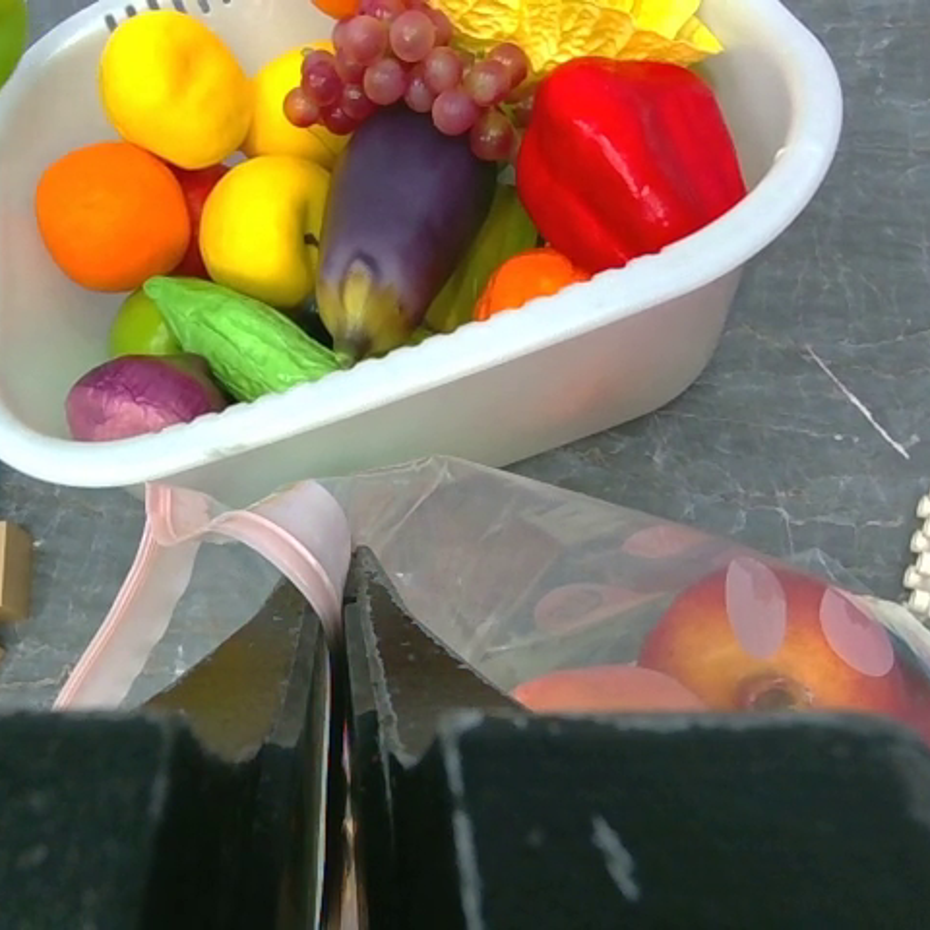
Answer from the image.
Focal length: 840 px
To shift a digital zoom from framing the orange at (109, 202) to framing the purple eggplant, which horizontal direction must the view pan in the image, left or right?
Right
If you numbered the purple eggplant and the orange at (109, 202) from left to right, which would get number 1: the orange at (109, 202) or the purple eggplant?
The orange
